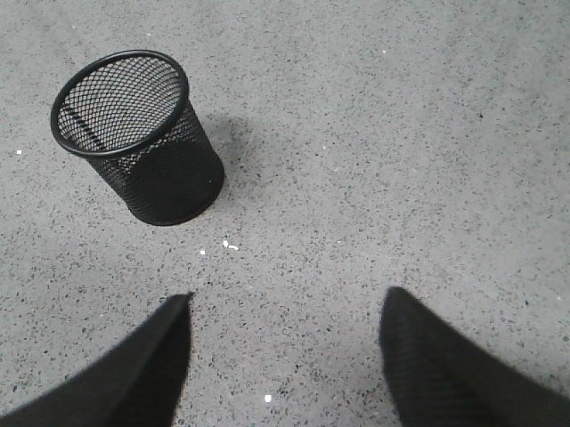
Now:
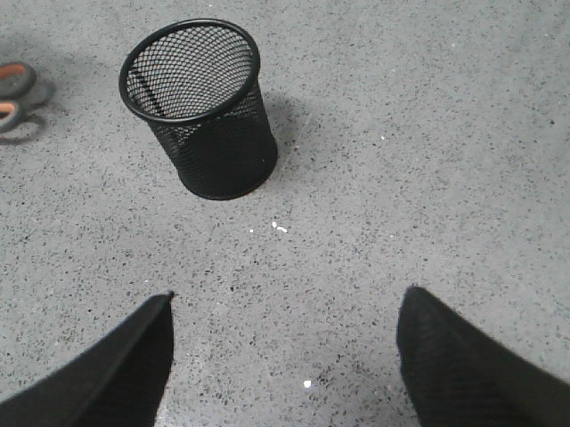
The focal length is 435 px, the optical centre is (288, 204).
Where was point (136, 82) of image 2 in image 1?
[69, 118]
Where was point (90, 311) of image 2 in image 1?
[46, 353]
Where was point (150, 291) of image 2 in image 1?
[105, 325]
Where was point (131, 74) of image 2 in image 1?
[63, 111]
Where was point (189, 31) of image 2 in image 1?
[118, 64]
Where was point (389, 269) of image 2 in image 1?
[339, 275]
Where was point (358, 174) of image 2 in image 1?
[303, 185]
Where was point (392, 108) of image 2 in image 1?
[331, 118]
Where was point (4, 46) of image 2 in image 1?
out of view
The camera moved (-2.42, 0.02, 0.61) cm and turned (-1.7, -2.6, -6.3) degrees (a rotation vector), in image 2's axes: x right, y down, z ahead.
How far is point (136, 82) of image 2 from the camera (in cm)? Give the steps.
In image 1: (69, 118)
Lens distortion: small
Without the rotation = (69, 118) rotated by (1.7, 2.6, 6.3) degrees = (103, 84)
Parallax in x = 103 - 136 = -33 px
Pixels from centre = 103 - 288 = -185 px
Depth = (focal length · move right - pixels from centre · move ahead) / parallax = (435 · (-2.42) - (-185) · 0.61) / (-33) = (-1052.7 - (-112.85)) / (-33) = -939.85 / (-33) = 28.5 cm
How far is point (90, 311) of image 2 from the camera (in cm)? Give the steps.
In image 1: (46, 353)
Lens distortion: small
Without the rotation = (46, 353) rotated by (1.7, 2.6, 6.3) degrees = (60, 310)
Parallax in x = 60 - 90 = -30 px
Pixels from centre = 60 - 288 = -228 px
Depth = (focal length · move right - pixels from centre · move ahead) / parallax = (435 · (-2.42) - (-228) · 0.61) / (-30) = (-1052.7 - (-139.08)) / (-30) = -913.62 / (-30) = 30.5 cm
